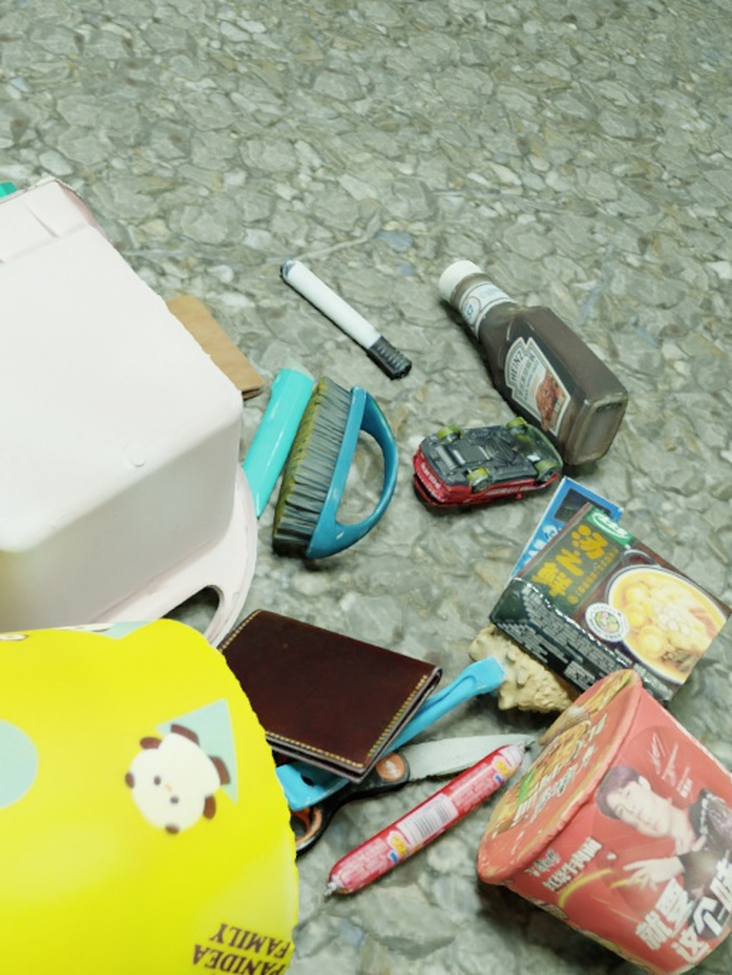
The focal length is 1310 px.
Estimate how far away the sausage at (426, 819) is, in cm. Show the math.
Edge pixels: (329, 891), (525, 751)
Actual size parallel to the image plane: about 13.3 cm
Size in the image = sqrt((525 - 329)^2 + (891 - 751)^2) = 241 px
Depth = focal length * actual size / size in the image = 1310 * 13.3 / 241 = 72.3 cm
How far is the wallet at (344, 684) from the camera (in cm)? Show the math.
Edge pixels: (220, 646), (418, 708)
Actual size parallel to the image plane: about 11.5 cm
Size in the image = sqrt((418 - 220)^2 + (708 - 646)^2) = 207 px
Depth = focal length * actual size / size in the image = 1310 * 11.5 / 207 = 72.8 cm
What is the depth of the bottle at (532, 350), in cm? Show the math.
Edge pixels: (446, 268), (612, 441)
Actual size parallel to the image plane: about 18.0 cm
Size in the image = sqrt((612 - 446)^2 + (441 - 268)^2) = 240 px
Depth = focal length * actual size / size in the image = 1310 * 18.0 / 240 = 98.2 cm
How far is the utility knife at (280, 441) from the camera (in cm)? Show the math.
Edge pixels: (309, 374), (256, 516)
Actual size parallel to the image plane: about 10.2 cm
Size in the image = sqrt((309 - 256)^2 + (516 - 374)^2) = 152 px
Depth = focal length * actual size / size in the image = 1310 * 10.2 / 152 = 87.9 cm
